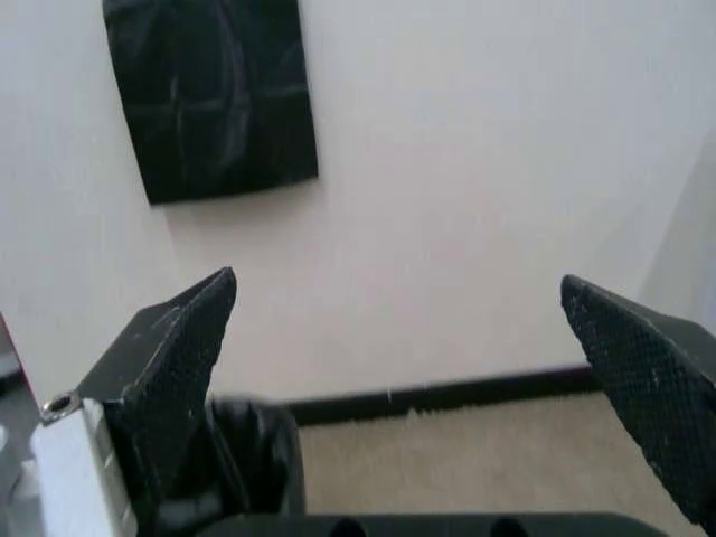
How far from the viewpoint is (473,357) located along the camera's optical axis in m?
0.718

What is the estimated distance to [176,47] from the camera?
0.555m

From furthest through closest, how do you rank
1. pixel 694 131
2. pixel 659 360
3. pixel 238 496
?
pixel 694 131, pixel 238 496, pixel 659 360

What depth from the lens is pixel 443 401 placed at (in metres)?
0.751

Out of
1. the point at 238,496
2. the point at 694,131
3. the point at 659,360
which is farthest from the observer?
the point at 694,131

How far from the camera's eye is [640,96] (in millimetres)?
567

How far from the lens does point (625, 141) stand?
58.7 centimetres

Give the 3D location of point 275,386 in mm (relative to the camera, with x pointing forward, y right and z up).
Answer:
(764, -161, -180)

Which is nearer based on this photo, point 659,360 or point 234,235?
point 659,360

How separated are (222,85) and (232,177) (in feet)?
0.355

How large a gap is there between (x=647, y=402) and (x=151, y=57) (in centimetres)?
66.7

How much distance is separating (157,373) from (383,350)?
2.186 ft

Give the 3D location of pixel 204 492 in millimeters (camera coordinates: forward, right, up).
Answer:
(438, -179, -200)

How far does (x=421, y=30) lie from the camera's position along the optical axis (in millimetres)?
560

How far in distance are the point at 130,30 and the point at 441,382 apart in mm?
707

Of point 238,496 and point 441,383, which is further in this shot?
point 441,383

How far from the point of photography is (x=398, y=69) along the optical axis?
578mm

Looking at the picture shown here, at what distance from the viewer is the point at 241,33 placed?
0.550m

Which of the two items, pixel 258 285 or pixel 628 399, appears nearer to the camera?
pixel 628 399

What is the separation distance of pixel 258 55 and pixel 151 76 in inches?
6.78

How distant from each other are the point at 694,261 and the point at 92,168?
1.083m

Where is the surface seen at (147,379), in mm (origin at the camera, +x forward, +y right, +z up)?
(72, -41, -16)

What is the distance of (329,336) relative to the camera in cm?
72.4
